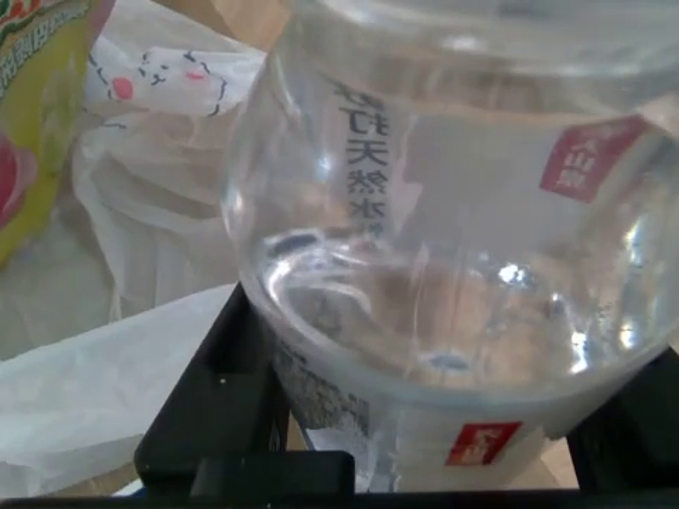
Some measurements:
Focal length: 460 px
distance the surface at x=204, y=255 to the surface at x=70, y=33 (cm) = 14.3
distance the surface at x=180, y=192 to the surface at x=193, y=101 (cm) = 6.5
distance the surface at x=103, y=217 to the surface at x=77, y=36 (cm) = 10.4
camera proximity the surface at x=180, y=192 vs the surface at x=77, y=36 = surface at x=77, y=36
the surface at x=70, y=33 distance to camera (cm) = 19.0
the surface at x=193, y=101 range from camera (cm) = 29.4
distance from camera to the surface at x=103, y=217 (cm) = 26.9
